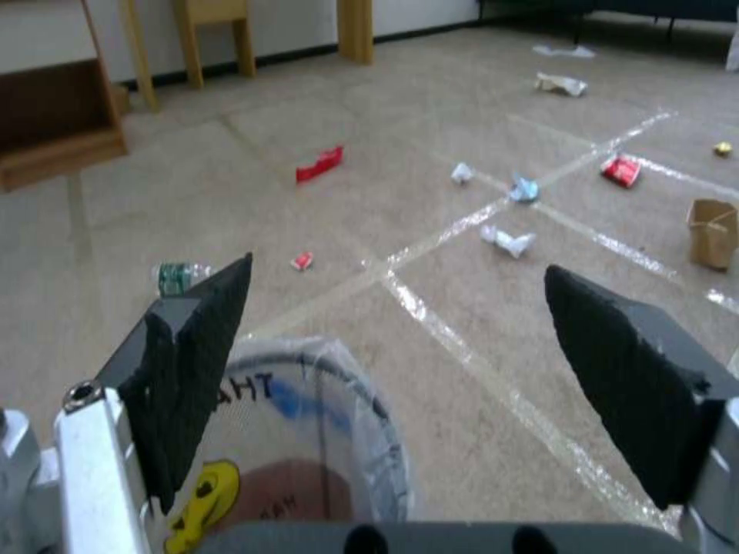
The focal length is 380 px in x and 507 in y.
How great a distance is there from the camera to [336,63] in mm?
2542

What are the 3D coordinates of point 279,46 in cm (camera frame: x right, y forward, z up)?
(-60.9, 254.3, 117.0)

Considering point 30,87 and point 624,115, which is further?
point 624,115

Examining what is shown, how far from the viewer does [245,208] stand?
1.16m

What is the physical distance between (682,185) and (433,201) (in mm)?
809

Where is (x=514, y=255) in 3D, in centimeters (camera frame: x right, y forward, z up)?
(36.6, 94.5, 4.0)

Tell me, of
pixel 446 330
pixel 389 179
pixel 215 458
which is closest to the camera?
pixel 215 458

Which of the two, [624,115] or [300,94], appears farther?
[300,94]

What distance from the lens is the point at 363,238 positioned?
1021 mm

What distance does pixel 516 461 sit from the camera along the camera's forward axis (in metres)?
0.57

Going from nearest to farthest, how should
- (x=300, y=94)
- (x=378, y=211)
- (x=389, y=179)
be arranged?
(x=378, y=211) < (x=389, y=179) < (x=300, y=94)

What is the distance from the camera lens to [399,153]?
4.653 feet

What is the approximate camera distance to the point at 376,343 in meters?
0.75

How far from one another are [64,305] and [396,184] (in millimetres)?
925

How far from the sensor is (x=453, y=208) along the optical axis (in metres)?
1.12

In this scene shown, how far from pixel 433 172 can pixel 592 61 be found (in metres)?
1.79

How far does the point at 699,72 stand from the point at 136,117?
3046 mm

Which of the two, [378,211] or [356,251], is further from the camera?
[378,211]

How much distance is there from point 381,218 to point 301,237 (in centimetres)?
23.4

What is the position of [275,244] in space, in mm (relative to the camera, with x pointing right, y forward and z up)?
(-250, 1006, 64)

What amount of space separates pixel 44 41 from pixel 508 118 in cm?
175.4

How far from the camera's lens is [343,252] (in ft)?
3.20

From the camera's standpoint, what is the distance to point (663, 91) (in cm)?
189.6
